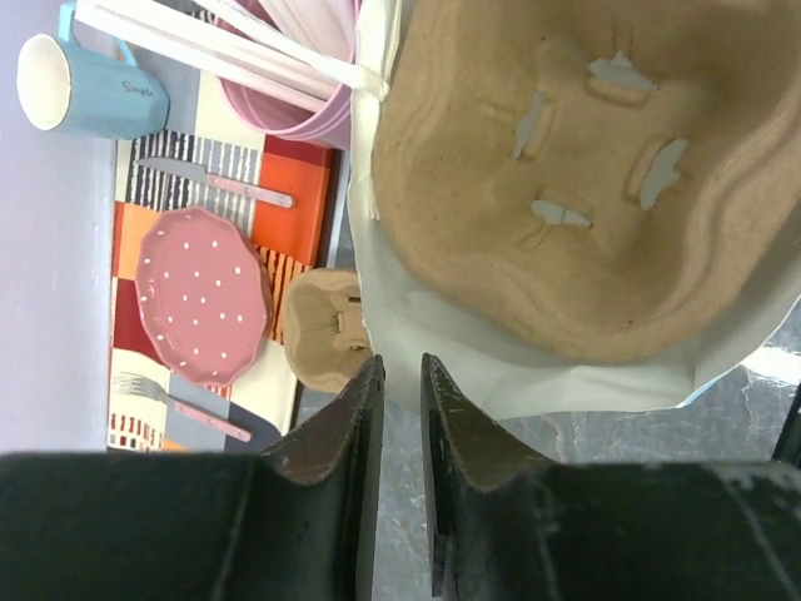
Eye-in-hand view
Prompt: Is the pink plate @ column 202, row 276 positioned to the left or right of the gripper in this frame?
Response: Left, I think.

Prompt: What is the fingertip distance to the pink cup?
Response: Something like 22.7 centimetres.

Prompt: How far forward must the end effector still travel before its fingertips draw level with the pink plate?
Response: 28.0 centimetres forward.

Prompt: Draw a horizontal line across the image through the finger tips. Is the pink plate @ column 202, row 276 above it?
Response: Yes.

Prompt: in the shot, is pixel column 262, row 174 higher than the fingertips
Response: Yes.

